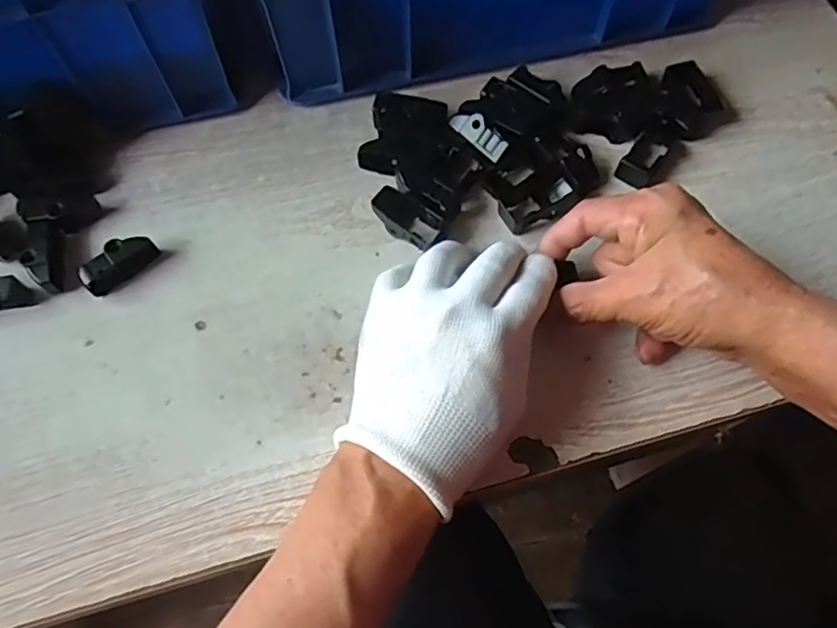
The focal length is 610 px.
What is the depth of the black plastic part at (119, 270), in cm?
38.0
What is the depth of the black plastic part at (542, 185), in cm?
40.4
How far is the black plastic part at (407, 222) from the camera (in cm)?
39.2
